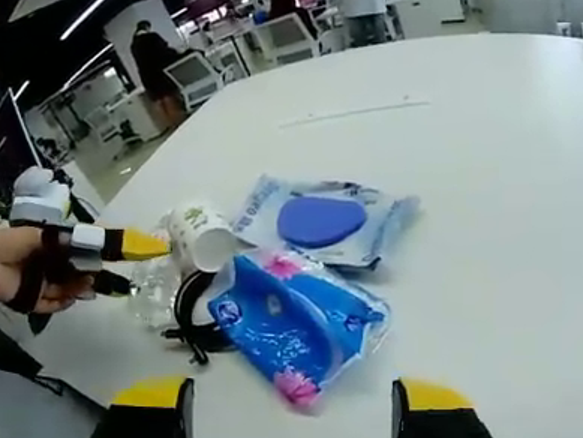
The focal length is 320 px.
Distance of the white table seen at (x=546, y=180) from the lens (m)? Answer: about 0.281 m
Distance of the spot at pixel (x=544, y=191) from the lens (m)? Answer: about 0.272 m
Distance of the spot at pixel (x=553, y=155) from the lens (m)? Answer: about 0.304 m
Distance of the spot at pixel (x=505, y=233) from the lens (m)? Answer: about 0.258 m
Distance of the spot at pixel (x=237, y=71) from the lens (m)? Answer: about 3.274 m
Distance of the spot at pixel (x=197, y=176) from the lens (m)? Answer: about 0.601 m
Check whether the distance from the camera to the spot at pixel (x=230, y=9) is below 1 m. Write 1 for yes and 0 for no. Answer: 0
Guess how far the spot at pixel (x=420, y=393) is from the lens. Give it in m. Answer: about 0.086 m
